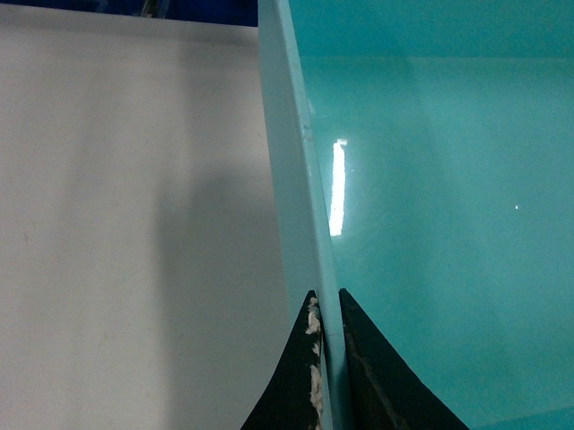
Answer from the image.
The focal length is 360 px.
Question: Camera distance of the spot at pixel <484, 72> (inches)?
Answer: 9.4

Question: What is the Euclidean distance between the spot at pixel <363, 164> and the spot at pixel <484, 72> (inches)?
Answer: 4.5

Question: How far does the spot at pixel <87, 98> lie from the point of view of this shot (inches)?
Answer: 12.8

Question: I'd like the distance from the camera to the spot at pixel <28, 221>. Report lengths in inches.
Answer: 10.4

